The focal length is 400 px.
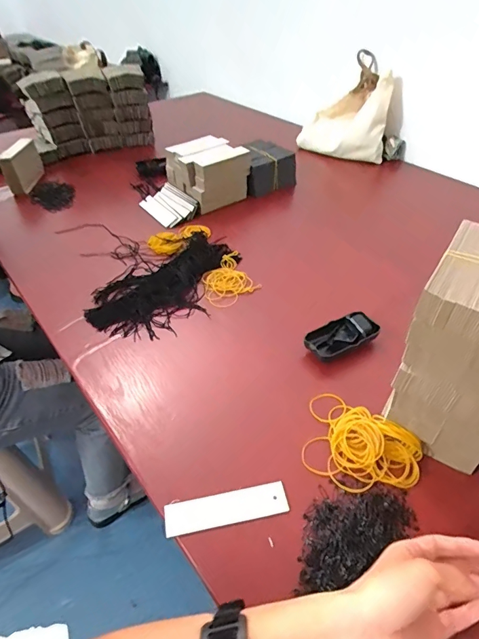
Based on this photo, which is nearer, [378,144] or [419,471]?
[419,471]

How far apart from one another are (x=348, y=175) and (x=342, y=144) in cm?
8.6

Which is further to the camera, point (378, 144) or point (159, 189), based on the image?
point (378, 144)

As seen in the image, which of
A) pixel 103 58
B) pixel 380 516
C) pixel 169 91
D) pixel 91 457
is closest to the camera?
pixel 380 516

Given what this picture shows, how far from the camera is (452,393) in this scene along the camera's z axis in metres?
0.37

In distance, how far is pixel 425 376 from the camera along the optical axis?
0.38 metres

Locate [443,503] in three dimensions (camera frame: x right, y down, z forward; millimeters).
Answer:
(213, 193, 423)

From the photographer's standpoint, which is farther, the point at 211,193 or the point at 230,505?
the point at 211,193

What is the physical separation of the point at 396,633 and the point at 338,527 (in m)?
0.12

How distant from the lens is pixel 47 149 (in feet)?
3.34

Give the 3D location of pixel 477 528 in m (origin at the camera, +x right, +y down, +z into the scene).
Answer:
(0.239, 0.210, 0.406)

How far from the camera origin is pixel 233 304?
660 mm

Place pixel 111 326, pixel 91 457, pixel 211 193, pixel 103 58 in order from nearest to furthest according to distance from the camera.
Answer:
pixel 111 326 < pixel 211 193 < pixel 91 457 < pixel 103 58

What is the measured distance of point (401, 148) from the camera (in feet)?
3.42

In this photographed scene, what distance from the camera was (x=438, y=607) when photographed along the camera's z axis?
0.33 m

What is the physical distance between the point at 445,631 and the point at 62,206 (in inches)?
38.83

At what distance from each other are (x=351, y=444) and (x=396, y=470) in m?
0.05

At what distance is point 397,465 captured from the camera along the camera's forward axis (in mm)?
450

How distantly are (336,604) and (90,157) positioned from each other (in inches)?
44.48

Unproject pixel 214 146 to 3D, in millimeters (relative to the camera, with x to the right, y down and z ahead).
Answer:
(-53, -361, 842)

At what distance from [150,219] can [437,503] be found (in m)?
0.93

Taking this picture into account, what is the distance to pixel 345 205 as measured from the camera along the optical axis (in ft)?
3.44

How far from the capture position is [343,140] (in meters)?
1.02
